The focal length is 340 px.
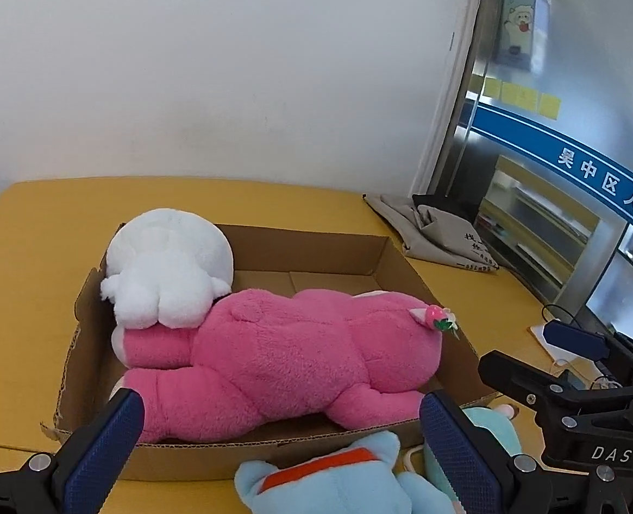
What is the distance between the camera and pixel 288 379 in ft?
0.870

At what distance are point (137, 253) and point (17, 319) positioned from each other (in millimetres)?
232

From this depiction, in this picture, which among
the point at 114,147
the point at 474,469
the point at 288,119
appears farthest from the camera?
the point at 288,119

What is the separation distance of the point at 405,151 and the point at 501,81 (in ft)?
1.493

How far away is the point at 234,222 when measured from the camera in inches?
27.82

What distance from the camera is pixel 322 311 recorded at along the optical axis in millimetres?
352

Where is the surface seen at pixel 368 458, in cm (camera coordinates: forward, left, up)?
(22.6, -4.4, -15.6)

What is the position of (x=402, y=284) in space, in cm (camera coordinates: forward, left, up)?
(54.7, -14.4, -4.4)

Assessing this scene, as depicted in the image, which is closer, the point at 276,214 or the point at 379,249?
the point at 379,249

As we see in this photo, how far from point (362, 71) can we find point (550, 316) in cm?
87.4

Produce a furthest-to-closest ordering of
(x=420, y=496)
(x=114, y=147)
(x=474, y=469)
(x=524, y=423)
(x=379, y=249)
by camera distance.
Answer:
(x=114, y=147) → (x=379, y=249) → (x=524, y=423) → (x=420, y=496) → (x=474, y=469)

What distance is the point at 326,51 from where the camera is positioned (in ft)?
2.725

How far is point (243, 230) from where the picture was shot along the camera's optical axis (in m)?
0.503

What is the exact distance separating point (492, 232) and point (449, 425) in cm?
109.2

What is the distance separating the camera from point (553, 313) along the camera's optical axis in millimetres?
759

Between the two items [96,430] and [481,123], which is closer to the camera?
[96,430]

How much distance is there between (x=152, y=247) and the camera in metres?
0.332

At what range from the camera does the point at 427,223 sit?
85.9 cm

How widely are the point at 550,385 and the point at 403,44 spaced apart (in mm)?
1069

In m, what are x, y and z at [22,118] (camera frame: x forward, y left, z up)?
(0.596, 0.789, 0.422)

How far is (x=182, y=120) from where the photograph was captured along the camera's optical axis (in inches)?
31.71

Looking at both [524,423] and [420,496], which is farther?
[524,423]

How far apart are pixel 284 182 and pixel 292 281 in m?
0.539
